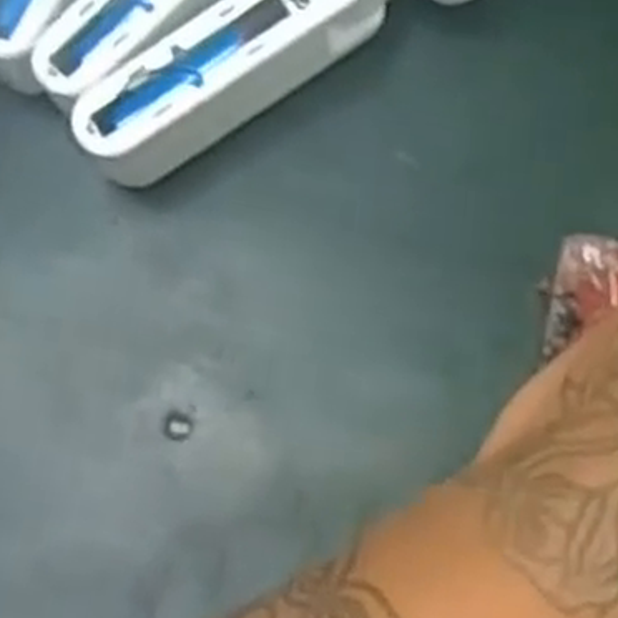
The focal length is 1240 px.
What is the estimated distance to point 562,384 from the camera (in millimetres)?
315

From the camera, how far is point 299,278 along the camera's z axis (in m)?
0.386

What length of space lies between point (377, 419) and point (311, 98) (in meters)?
0.105

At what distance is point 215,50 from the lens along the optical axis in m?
0.365

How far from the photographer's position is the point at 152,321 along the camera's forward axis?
1.273 feet

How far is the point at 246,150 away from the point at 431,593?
0.556 feet

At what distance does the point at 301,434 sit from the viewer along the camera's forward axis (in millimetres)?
375

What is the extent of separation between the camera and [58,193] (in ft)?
1.302

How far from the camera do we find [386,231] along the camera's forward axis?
15.20 inches

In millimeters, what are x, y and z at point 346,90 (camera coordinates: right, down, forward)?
(12, -70, 395)

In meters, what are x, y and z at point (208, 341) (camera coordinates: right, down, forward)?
(-0.031, 0.010, 0.386)

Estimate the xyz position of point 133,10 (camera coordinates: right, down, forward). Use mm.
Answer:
(-52, -89, 372)

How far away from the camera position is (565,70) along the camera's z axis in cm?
39.9

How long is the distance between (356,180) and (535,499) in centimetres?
13.7

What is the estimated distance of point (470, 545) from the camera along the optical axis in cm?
28.8

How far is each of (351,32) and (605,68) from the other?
0.086m

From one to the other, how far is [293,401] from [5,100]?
135mm
